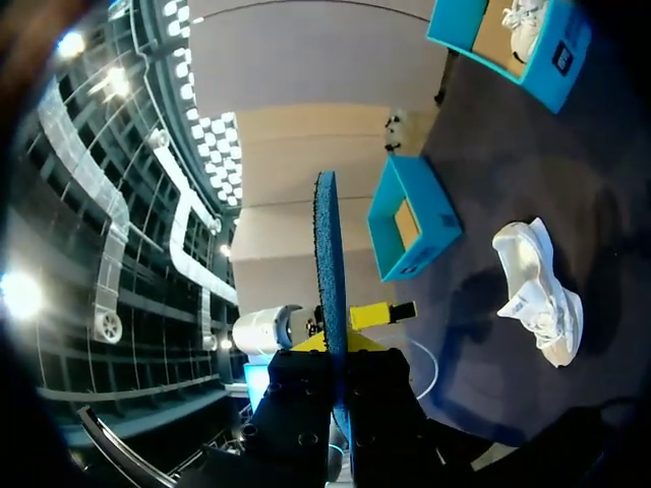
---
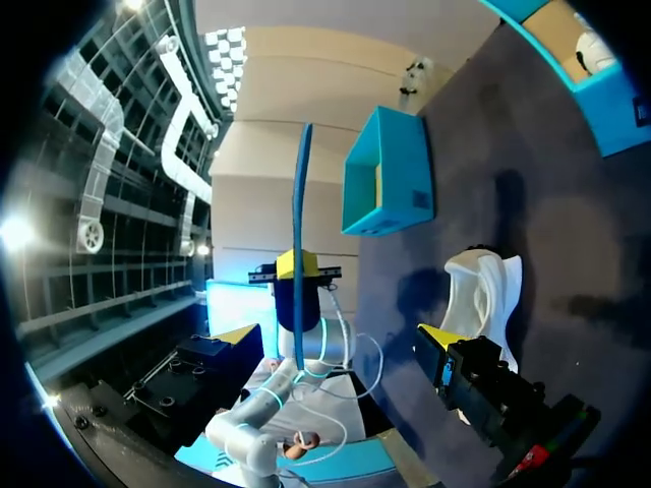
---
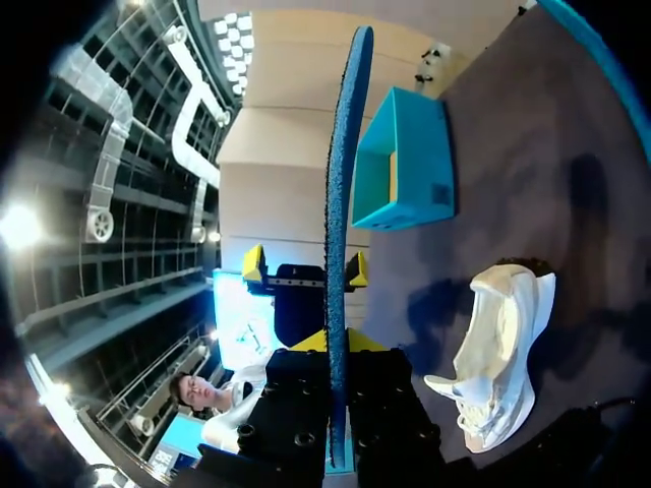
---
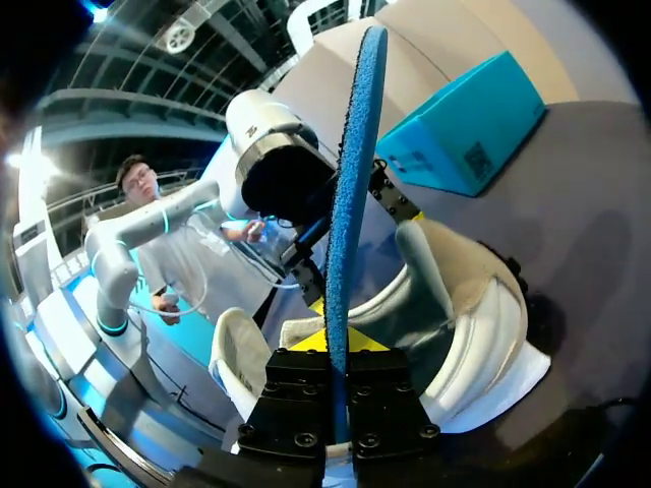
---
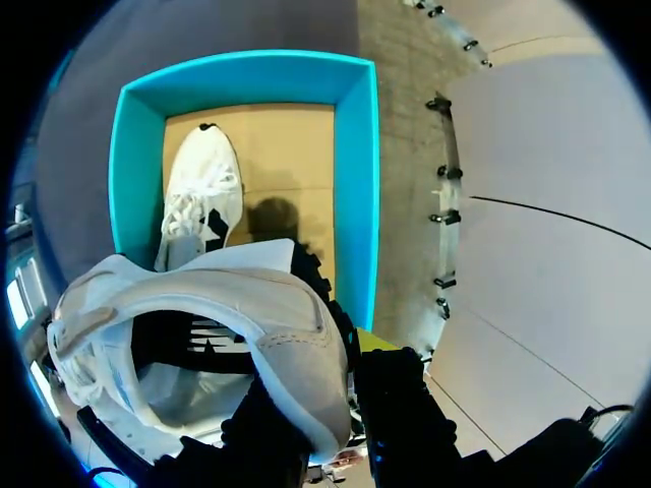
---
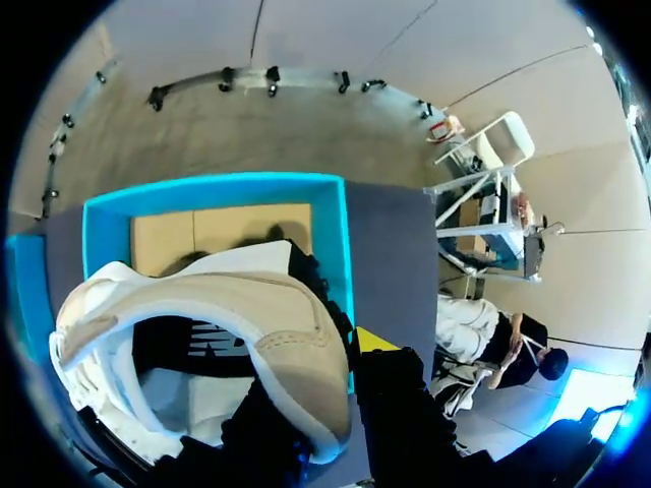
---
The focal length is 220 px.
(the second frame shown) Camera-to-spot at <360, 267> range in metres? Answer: Close to 1.00 m.
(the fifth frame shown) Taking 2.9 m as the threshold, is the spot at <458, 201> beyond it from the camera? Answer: nope
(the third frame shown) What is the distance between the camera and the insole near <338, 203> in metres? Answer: Estimated at 0.07 m.
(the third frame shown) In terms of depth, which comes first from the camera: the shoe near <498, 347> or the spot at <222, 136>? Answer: Pretty sure it's the shoe near <498, 347>.
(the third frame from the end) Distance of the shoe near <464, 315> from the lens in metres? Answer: Around 0.09 m.
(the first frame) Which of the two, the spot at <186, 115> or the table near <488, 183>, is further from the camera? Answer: The more distant is the spot at <186, 115>.
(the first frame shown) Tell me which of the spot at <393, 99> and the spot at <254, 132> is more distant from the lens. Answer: The spot at <254, 132> lies farther out.
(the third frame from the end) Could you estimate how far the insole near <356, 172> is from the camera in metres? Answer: The insole near <356, 172> sits about 0.07 m away.
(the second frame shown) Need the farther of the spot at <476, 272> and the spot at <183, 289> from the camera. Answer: The spot at <183, 289> is the farther one.
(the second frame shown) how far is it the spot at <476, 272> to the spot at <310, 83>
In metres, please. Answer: About 2.35 m.
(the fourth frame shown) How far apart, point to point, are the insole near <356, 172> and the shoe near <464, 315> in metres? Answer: I'd say 0.08 m.
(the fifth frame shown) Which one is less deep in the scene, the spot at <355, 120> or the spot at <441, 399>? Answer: The spot at <355, 120> is closer.
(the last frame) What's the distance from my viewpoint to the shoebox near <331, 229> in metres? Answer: That's 0.29 m.
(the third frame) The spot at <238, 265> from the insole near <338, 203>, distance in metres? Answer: Best guess: 2.10 m.
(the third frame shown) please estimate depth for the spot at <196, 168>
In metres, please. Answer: Around 4.49 m.
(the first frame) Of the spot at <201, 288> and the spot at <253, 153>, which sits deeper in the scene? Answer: The spot at <201, 288>.
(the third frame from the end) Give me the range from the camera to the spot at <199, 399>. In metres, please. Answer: That's 1.47 m.
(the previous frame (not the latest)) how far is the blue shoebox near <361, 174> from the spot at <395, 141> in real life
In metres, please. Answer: I'd say 1.11 m.
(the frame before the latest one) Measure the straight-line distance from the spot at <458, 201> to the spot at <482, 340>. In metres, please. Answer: Somewhere around 1.01 m.
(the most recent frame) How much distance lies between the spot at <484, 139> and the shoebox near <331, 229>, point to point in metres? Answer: 1.80 m
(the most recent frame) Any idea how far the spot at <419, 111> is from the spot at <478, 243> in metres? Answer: Looks like 1.34 m.
